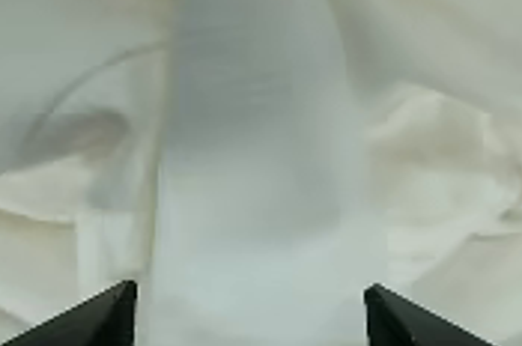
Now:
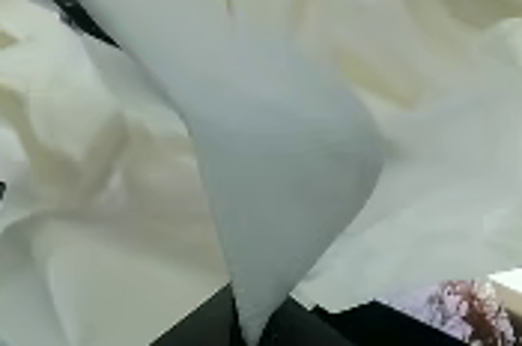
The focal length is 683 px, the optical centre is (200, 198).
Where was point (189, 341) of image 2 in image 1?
on the gripper
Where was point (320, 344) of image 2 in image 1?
on the gripper
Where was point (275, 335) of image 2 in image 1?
on the gripper
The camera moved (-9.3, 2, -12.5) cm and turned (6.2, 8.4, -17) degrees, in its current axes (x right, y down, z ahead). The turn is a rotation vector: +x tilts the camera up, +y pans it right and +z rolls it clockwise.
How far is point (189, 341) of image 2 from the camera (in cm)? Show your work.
In image 1: it moves with the camera, so can't triangulate
Estimated depth ~ 12.6 cm
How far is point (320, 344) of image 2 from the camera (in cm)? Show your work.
In image 1: it moves with the camera, so can't triangulate
Estimated depth ~ 12.6 cm
